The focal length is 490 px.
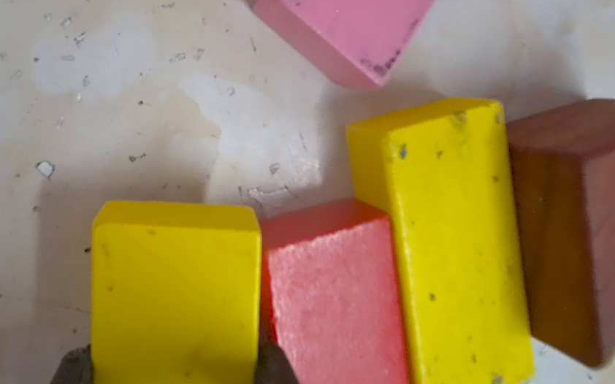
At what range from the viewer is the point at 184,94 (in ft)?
0.326

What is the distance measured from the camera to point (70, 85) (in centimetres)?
8.7

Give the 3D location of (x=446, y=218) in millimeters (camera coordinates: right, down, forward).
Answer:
(27, 4, 118)

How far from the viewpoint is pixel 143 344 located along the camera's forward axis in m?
0.087

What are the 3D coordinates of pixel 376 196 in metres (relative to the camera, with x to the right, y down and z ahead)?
(0.013, 0.000, 0.115)

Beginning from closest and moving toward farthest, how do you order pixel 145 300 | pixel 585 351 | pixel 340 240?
1. pixel 145 300
2. pixel 340 240
3. pixel 585 351

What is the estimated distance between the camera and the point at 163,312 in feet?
0.286

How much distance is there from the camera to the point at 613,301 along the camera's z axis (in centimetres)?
12.3

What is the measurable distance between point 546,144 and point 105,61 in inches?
3.67

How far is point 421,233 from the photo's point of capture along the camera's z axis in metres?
0.115

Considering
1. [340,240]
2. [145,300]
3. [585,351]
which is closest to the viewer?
[145,300]

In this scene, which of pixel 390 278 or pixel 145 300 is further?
pixel 390 278

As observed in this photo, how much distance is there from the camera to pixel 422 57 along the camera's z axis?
0.126 m

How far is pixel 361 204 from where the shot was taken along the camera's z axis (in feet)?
0.390

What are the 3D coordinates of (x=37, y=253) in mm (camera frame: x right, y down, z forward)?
(-53, 12, 91)

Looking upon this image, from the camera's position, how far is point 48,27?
0.083 metres

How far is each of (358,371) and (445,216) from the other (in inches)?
1.38

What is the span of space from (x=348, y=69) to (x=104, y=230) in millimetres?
57

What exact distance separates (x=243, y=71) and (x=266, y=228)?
32 mm

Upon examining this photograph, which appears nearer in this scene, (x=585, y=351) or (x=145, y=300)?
(x=145, y=300)

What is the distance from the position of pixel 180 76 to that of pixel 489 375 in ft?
0.300

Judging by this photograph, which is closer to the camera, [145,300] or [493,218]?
[145,300]
